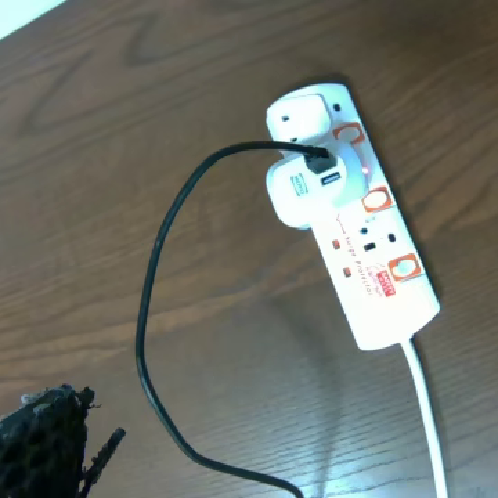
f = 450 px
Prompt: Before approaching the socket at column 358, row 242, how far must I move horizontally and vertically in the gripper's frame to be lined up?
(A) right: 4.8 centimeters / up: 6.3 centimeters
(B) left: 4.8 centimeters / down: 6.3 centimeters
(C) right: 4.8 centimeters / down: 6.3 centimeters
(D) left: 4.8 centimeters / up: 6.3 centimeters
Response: C

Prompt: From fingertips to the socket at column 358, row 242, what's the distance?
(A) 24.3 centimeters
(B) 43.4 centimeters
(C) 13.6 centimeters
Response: A

